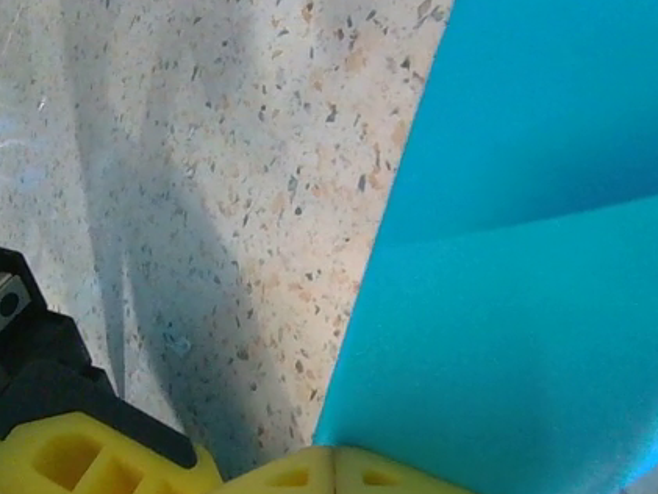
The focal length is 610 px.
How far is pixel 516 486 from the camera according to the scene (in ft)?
0.280

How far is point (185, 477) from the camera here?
0.119 m

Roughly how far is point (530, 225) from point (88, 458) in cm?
9.4

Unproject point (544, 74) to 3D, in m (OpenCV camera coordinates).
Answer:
(0.030, -0.024, 0.084)

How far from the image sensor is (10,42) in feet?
0.998

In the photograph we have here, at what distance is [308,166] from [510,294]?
5.6cm

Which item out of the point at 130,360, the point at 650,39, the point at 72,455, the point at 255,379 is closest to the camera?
the point at 650,39

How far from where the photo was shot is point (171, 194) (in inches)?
6.81

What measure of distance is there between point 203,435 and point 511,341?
95mm

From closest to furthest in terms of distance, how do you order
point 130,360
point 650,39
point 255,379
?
1. point 650,39
2. point 255,379
3. point 130,360

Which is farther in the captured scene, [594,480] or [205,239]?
[205,239]

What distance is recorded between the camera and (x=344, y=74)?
12.2cm

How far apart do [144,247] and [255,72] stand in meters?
0.068

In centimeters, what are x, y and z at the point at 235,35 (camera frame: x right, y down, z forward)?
(-2.3, -5.2, 15.2)

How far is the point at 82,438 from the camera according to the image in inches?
4.68

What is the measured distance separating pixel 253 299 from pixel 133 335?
64mm

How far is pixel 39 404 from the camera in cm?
12.0

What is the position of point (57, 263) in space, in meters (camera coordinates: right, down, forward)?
(-0.107, 0.006, 0.239)

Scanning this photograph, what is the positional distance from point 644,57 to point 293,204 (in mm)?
74

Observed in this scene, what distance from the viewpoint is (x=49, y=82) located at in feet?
0.841

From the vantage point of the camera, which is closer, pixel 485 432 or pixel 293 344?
pixel 485 432

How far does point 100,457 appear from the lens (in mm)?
117
